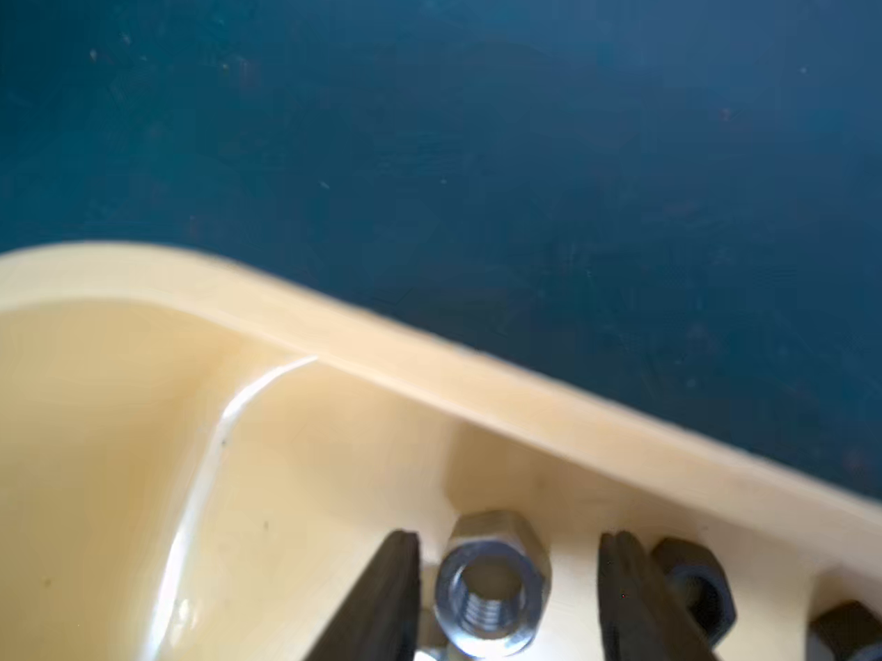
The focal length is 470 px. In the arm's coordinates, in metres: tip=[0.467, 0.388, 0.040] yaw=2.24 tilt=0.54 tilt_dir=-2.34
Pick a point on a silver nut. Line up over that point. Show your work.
Silver nut: at (493, 584)
Where the gripper would land: (496, 555)
Offset right in the picture ~ -0.001 m
Offset up in the picture ~ -0.008 m
Picture right, in the arm's axes = (cos(yaw), sin(yaw)) = (cos(2.24), sin(2.24)) = (-0.620, 0.784)
Picture up, in the arm's axes = (-sin(yaw), cos(yaw)) = (-0.784, -0.620)
Move = offset right * picture right + offset up * picture up = -0.001 * (-0.620, 0.784) + (-0.008) * (-0.784, -0.620) = (0.007, 0.004) m
New position = tip + move = (0.467, 0.388) + (0.007, 0.004) = (0.474, 0.392) m
Length of the move = sqrt(0.007**2 + 0.004**2) = 0.008 m
Already lined up (within 0.02 m)? 0.008 < 0.02, so yes
